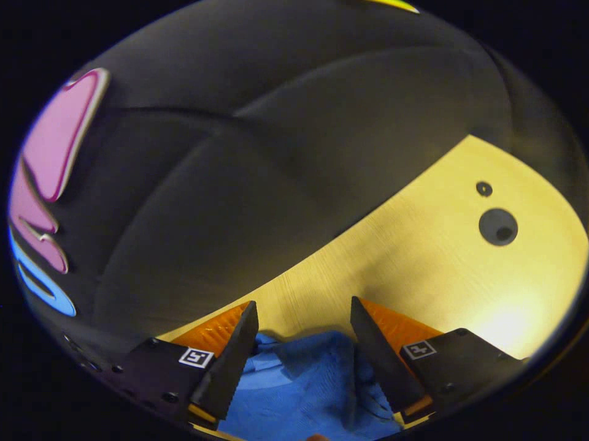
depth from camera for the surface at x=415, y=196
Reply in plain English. It's 24.3cm away.
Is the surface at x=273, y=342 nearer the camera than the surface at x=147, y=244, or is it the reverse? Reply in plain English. The surface at x=147, y=244 is closer to the camera.
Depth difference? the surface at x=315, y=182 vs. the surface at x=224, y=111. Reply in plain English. 8.1cm, approximately.
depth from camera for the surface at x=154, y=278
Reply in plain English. That's 22.0cm.
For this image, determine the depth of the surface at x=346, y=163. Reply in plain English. Roughly 19.2cm from the viewpoint.
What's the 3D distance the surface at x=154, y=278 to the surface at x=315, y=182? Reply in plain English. ~26.4cm
